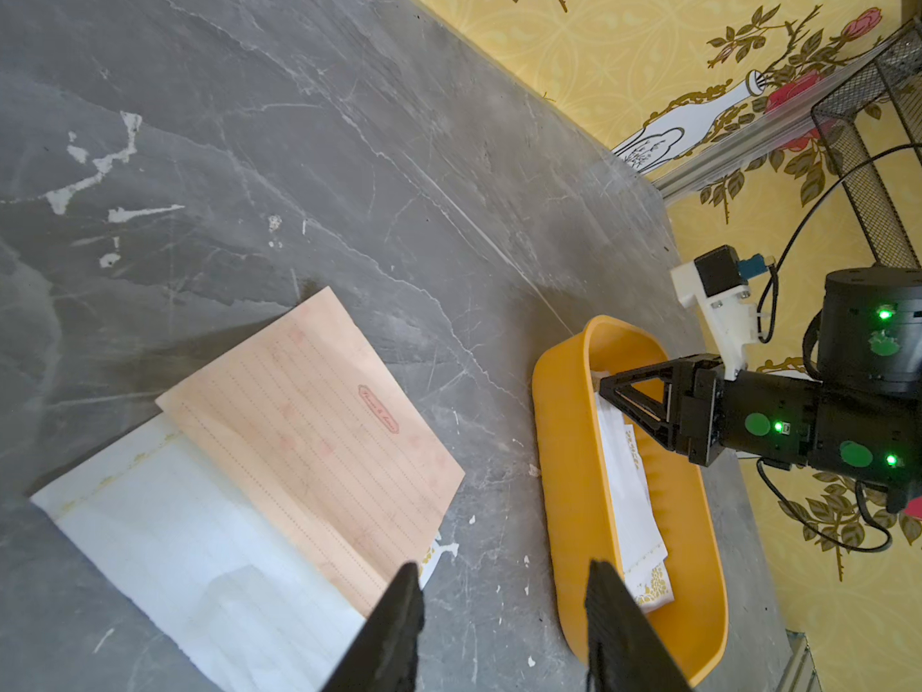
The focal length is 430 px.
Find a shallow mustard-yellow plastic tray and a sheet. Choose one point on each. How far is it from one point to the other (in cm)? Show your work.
Shallow mustard-yellow plastic tray: at (614, 346), depth ≈ 37.7 cm
Sheet: at (297, 411), depth ≈ 20.8 cm
Gap across the image ≈ 20.0 cm
Depth gap = 37.7 − 20.8 = 16.9 cm
Total distance = √(gap across the image² + depth gap²) = √(20.0² + 16.9²) = 26.2 cm
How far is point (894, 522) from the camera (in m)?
0.595
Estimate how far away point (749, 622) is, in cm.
52.9
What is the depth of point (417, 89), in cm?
36.0
